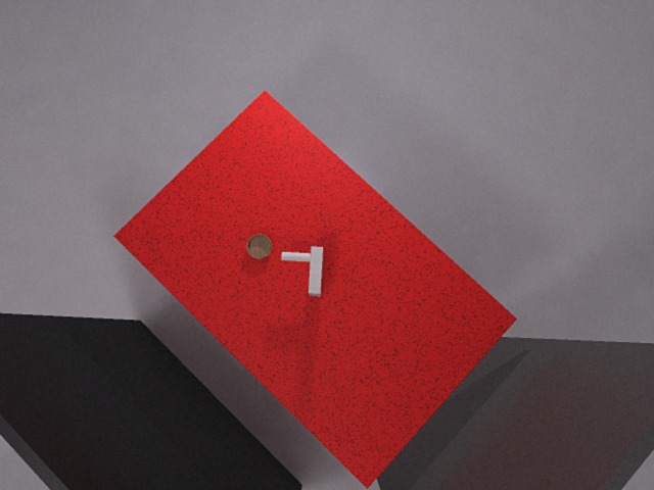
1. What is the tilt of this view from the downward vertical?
9 deg.
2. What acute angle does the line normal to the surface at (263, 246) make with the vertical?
1 deg.
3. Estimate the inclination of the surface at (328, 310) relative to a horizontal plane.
0 deg.
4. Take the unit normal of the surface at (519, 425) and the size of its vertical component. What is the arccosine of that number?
90 deg.
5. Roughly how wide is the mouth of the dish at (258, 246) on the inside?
0.06 m.
